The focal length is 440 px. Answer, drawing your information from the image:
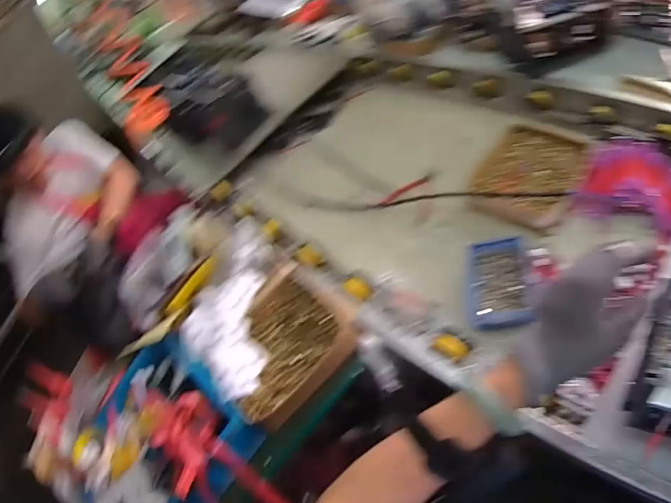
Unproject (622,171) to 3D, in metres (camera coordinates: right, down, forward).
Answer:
(0.495, -0.132, 0.636)

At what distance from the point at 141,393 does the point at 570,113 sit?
38.82 inches

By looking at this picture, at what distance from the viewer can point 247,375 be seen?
659 mm

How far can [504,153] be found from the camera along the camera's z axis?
81.3 cm

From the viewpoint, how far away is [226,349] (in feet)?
2.228

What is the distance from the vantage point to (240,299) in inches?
28.54

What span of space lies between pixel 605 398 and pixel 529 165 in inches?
19.10

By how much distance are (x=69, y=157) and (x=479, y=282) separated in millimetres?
1086

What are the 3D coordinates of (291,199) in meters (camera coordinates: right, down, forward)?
(-0.109, -0.125, 1.066)

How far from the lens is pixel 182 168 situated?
1.166 metres

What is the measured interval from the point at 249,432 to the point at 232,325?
0.581ft

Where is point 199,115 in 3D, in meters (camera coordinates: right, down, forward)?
(-0.448, -0.415, 1.312)

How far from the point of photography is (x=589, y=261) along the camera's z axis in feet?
1.010

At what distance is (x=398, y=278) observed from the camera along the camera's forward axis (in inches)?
30.48

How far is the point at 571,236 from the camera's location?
674 millimetres

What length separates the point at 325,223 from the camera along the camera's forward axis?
3.169 ft
